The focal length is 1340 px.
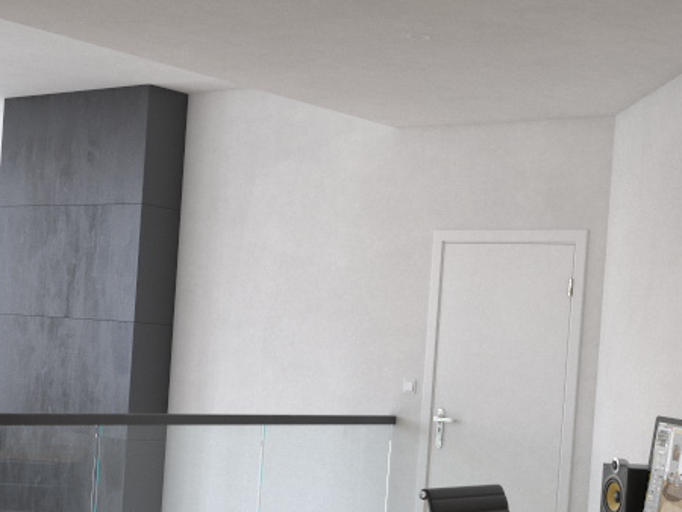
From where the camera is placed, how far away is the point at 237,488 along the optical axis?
654cm

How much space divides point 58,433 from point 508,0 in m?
2.63

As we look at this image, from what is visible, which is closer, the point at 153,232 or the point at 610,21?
the point at 610,21

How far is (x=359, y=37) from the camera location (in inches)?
215

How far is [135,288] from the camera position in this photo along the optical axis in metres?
8.47

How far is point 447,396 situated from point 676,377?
2056 mm

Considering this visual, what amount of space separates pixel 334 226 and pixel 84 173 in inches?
76.9

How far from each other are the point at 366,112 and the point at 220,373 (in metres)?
2.08

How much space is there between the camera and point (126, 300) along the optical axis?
27.9 feet

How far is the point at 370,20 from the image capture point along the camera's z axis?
5.18 metres

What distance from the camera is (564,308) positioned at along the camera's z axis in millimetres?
6753

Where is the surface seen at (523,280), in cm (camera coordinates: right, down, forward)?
(95, 13, 693)

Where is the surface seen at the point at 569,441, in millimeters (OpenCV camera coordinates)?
(1145, 930, 6643)

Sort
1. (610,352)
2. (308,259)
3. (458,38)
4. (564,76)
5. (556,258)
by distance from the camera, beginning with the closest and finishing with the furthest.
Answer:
1. (458,38)
2. (564,76)
3. (610,352)
4. (556,258)
5. (308,259)

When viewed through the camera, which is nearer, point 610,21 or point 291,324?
point 610,21

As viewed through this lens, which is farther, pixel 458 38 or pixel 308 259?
pixel 308 259

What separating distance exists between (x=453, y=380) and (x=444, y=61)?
6.73 feet

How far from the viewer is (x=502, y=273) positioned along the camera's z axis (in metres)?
7.03

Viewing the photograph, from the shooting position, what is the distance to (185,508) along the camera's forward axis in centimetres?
629

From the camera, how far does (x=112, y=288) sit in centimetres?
861

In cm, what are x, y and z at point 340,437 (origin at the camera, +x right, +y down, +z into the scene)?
(0, 96, 710)

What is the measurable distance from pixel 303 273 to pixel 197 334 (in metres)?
0.96

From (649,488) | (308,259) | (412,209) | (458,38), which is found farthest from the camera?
(308,259)
